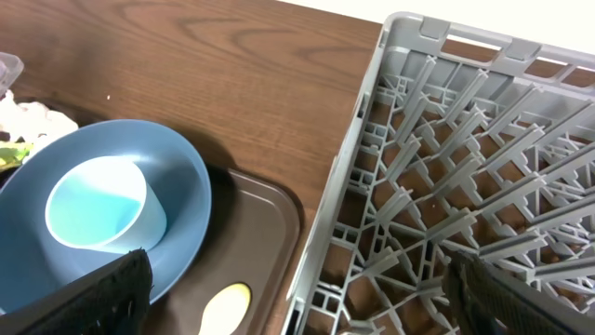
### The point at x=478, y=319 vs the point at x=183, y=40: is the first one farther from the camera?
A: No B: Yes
A

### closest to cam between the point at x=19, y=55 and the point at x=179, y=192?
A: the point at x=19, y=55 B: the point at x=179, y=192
B

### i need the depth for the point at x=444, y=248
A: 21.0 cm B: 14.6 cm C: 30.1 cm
C

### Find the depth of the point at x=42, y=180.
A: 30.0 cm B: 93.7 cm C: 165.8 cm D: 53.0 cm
A

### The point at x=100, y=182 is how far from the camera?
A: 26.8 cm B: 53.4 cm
A

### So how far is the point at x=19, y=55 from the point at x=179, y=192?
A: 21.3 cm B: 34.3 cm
B

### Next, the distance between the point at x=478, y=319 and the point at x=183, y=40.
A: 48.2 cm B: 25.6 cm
A

